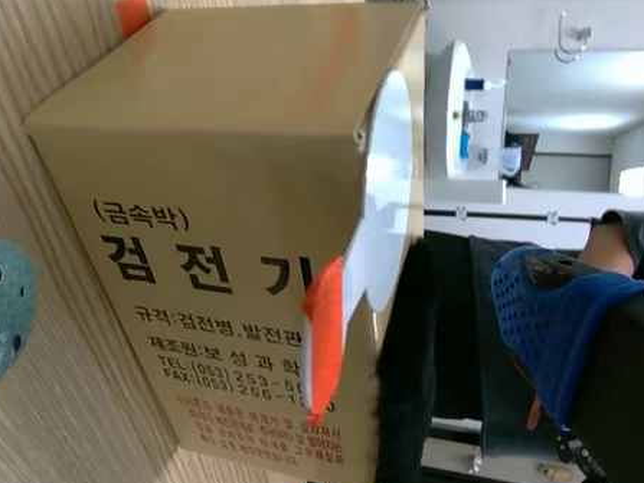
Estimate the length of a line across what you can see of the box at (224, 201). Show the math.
Physical size ≈ 19.1 cm
Opposite edges: (224, 9), (224, 456)
Size in pixels = 456 − 9 = 447 px
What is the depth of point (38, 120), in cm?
16.2
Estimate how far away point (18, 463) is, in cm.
17.5
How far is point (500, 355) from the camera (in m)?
1.01
